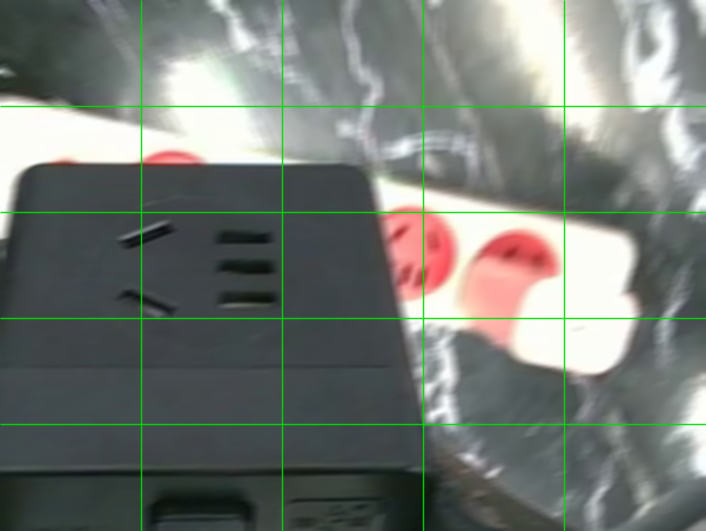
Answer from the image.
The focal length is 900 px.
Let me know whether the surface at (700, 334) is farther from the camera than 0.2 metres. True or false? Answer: True.
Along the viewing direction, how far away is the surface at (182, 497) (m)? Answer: Roughly 0.107 metres.
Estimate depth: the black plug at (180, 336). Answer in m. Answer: Roughly 0.117 metres.
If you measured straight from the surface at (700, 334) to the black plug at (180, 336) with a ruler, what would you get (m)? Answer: Roughly 0.355 metres.
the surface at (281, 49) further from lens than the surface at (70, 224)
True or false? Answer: True.
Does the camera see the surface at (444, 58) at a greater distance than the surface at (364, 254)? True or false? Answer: True.
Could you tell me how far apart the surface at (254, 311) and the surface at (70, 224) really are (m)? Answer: Roughly 0.031 metres.
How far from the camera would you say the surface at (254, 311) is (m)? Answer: Roughly 0.121 metres.
